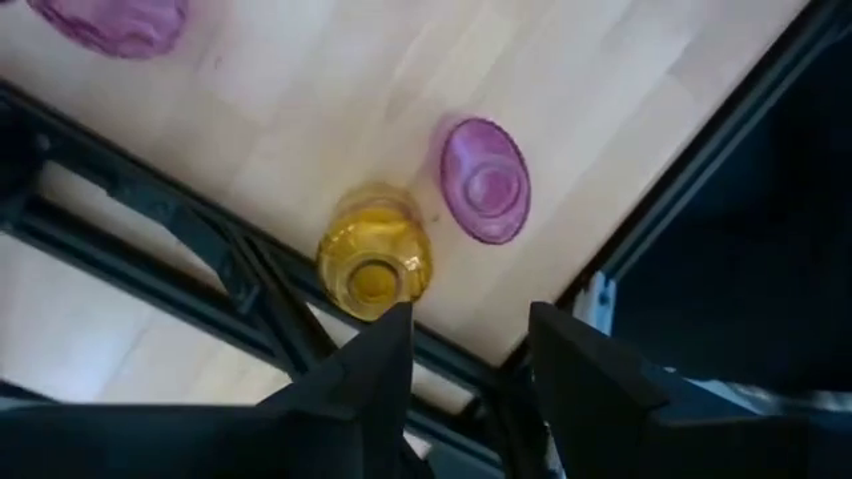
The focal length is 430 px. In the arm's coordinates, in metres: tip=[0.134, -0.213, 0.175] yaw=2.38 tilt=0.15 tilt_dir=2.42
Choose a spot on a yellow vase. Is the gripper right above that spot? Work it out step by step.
Yellow vase: pixel (374, 250)
Spot straight below the gripper: (403, 177)
Error right in the picture ~ -0.022 m
Error up in the picture ~ -0.018 m
Picture right, in the arm's axes = (cos(yaw), sin(yaw)) = (cos(2.38), sin(2.38)) = (-0.724, 0.690)
Picture up, in the arm's axes = (-sin(yaw), cos(yaw)) = (-0.690, -0.724)
Move = error right * picture right + error up * picture up = -0.022 * (-0.724, 0.690) + (-0.018) * (-0.690, -0.724) = (0.028, -0.002) m
Goal = tip + move = (0.134, -0.213) + (0.028, -0.002) = (0.162, -0.215) m
Length of the move = sqrt(0.028**2 + (-0.002)**2) = 0.028 m
Lined up (within 0.02 m)? 0.028 >= 0.02, so no
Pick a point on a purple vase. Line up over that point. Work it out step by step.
Purple vase: pixel (113, 20)
Spot straight below the gripper: (403, 177)
Error right in the picture ~ -0.141 m
Error up in the picture ~ 0.088 m
Picture right, in the arm's axes = (cos(yaw), sin(yaw)) = (cos(2.38), sin(2.38)) = (-0.724, 0.690)
Picture up, in the arm's axes = (-sin(yaw), cos(yaw)) = (-0.690, -0.724)
Move = error right * picture right + error up * picture up = -0.141 * (-0.724, 0.690) + 0.088 * (-0.690, -0.724) = (0.041, -0.161) m
Goal = tip + move = (0.134, -0.213) + (0.041, -0.161) = (0.175, -0.374) m
Length of the move = sqrt(0.041**2 + (-0.161)**2) = 0.166 m
Lined up before the move (within 0.02 m)? 0.166 >= 0.02, so no
